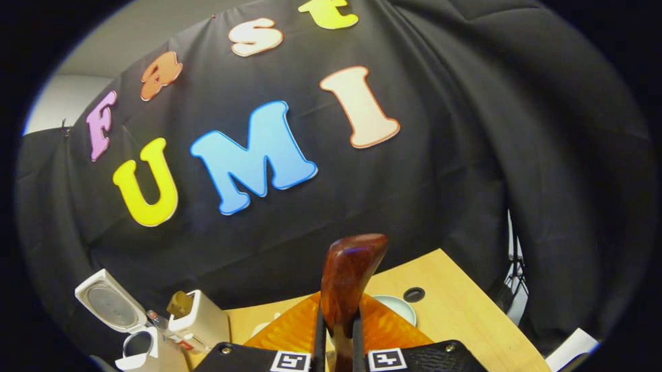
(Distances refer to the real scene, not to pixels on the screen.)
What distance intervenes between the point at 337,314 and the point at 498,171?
2.203 ft

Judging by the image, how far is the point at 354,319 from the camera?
0.092m

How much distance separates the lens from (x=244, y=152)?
0.631 metres

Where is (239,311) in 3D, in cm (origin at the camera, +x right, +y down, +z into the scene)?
(-33.6, 50.3, 60.8)

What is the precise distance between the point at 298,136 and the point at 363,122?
20.4 centimetres

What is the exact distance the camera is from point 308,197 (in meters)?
0.662

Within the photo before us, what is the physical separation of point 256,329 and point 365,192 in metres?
0.598

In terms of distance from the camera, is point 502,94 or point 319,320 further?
point 502,94

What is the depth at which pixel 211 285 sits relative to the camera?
65.7cm

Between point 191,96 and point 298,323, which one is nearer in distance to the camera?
point 298,323

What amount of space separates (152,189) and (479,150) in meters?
1.103

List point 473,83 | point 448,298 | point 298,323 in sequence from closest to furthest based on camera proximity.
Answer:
point 298,323, point 448,298, point 473,83

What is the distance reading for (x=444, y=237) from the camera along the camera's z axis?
26.76 inches

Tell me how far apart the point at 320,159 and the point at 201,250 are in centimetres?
54.8

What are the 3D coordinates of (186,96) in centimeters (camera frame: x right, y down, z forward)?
(-50.8, -37.0, 58.2)

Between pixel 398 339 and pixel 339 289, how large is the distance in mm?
42

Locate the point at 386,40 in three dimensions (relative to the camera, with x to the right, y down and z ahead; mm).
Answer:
(190, -600, 597)

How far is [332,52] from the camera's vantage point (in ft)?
2.011

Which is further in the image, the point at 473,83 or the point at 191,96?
the point at 191,96

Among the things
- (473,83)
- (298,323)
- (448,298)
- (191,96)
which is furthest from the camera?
(191,96)

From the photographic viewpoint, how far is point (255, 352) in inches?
2.26

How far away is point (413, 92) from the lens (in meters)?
0.616

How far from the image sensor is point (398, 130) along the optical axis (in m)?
0.631
